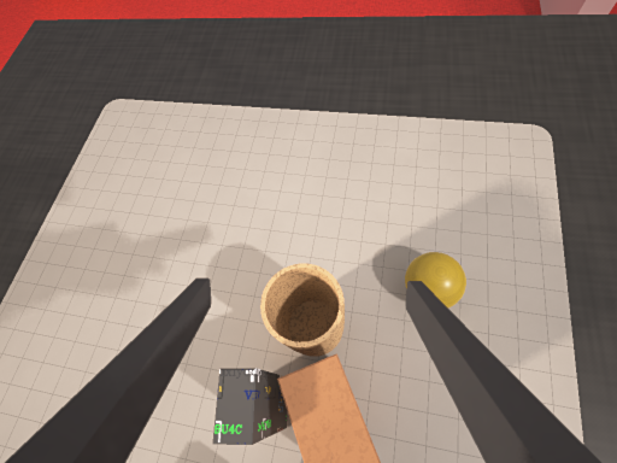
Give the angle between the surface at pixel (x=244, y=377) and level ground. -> around 0°
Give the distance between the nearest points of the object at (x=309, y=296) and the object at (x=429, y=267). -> around 0.047 metres
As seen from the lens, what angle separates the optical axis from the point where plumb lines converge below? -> around 25°
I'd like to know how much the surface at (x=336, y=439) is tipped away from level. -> around 0°
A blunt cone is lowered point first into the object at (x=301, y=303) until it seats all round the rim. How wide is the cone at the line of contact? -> around 0.041 metres
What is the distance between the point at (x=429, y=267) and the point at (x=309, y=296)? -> around 0.086 metres
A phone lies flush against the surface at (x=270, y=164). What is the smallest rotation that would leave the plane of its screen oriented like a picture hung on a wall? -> around 90°
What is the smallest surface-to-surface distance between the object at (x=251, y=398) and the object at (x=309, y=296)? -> around 0.016 metres
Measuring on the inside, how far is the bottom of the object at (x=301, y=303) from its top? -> around 0.070 metres
